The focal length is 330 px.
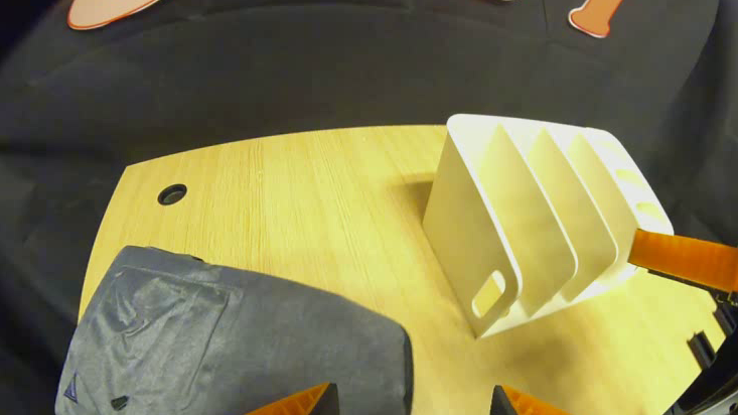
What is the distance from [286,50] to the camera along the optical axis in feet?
1.609

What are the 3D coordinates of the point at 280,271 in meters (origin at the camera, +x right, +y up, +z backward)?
(-0.121, -0.093, -0.414)

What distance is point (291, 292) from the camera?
0.366 metres

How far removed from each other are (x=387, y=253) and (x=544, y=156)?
11.15 inches

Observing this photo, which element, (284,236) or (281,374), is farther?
(284,236)

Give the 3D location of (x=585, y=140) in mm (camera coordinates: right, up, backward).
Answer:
(331, 138, -417)

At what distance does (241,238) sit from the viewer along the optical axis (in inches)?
17.86

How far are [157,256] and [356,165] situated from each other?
385mm

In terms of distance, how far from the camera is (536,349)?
340 mm

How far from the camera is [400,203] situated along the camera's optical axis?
1.741ft

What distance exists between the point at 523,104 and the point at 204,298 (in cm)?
73.4

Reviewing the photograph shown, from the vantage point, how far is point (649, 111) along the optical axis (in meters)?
0.568

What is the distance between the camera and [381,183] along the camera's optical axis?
1.855 ft

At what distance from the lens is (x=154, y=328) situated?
0.304m

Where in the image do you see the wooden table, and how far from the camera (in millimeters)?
[337, 195], 534 millimeters

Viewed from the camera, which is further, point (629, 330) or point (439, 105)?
point (439, 105)

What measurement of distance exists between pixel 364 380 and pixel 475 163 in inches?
13.78

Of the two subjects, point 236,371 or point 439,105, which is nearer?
point 236,371
